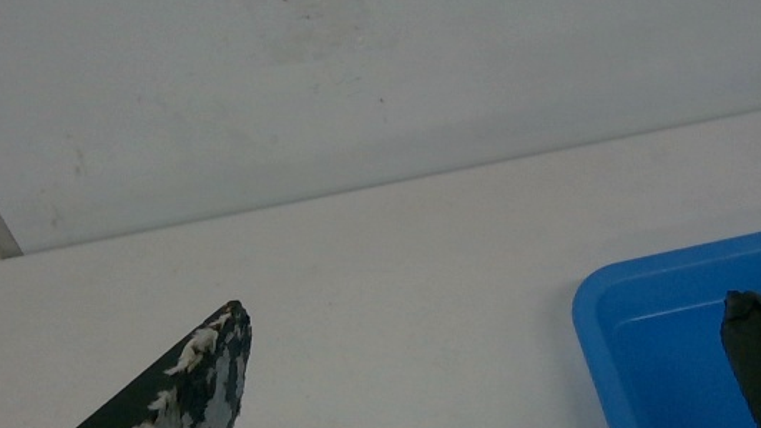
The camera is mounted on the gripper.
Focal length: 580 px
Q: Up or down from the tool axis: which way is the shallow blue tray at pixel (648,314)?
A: Down.
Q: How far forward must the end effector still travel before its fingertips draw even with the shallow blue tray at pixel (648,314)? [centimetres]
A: About 18.7 cm.
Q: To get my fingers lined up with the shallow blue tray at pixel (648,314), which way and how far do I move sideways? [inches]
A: Right 4.6 in.
